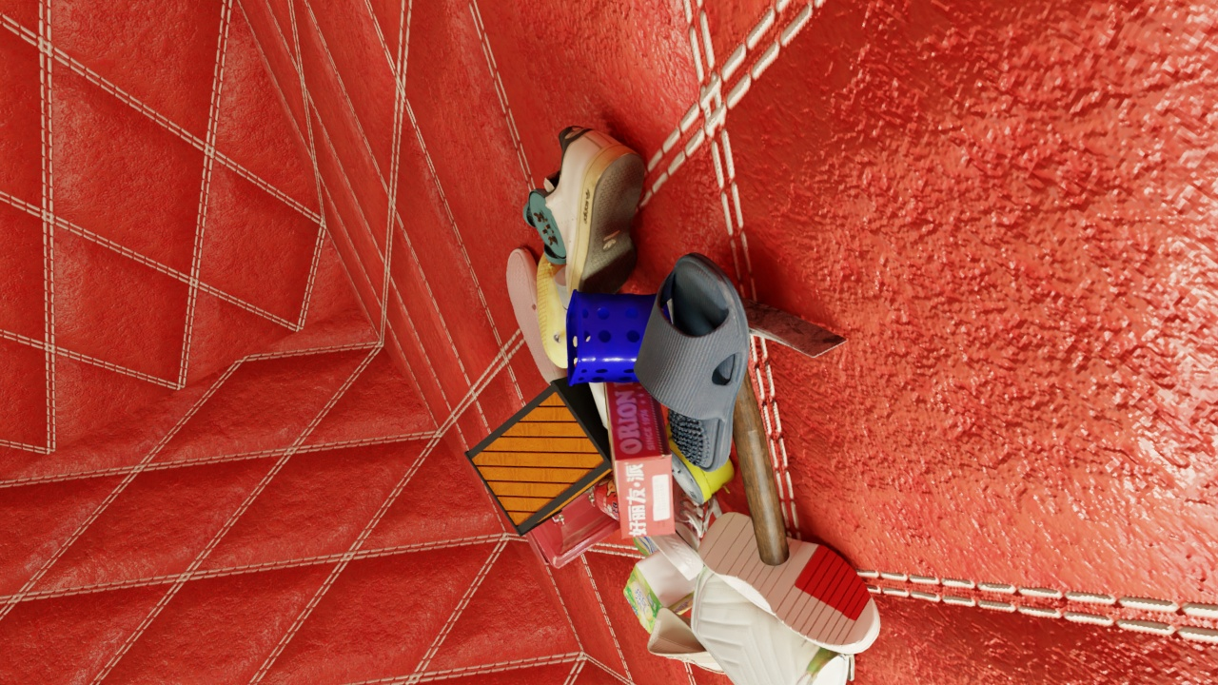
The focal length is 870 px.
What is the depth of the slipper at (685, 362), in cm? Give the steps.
Opposite edges: (718, 266), (681, 452)
Real size across the line of sight ≈ 17.4 cm
Size in the image = √((718 − 681)² + (452 − 266)²) = 190 px
Depth = focal length × real size / size in the image = 870 × 17.4 / 190 = 79.7 cm
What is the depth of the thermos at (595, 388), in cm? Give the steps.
Opposite edges: (554, 272), (608, 426)
Real size across the line of sight ≈ 20.6 cm
Size in the image = √((608 − 554)² + (426 − 272)²) = 163 px
Depth = focal length × real size / size in the image = 870 × 20.6 / 163 = 110.0 cm
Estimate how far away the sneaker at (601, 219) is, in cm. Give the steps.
Opposite edges: (598, 130), (581, 291)
Real size across the line of sight ≈ 17.1 cm
Size in the image = √((598 − 581)² + (291 − 130)²) = 162 px
Depth = focal length × real size / size in the image = 870 × 17.1 / 162 = 91.8 cm
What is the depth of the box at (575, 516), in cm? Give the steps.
Opposite edges: (530, 542), (612, 482)
Real size across the line of sight ≈ 16.3 cm
Size in the image = √((612 − 530)² + (542 − 482)²) = 102 px
Depth = focal length × real size / size in the image = 870 × 16.3 / 102 = 139.0 cm
